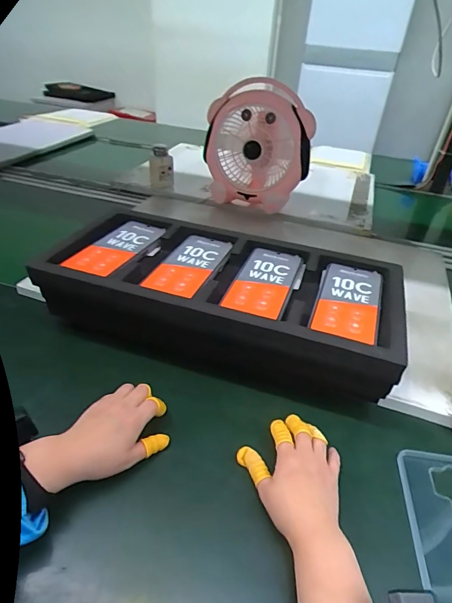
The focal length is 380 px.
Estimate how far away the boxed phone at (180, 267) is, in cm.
55.8
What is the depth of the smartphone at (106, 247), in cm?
57.8
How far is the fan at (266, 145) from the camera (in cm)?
91.7
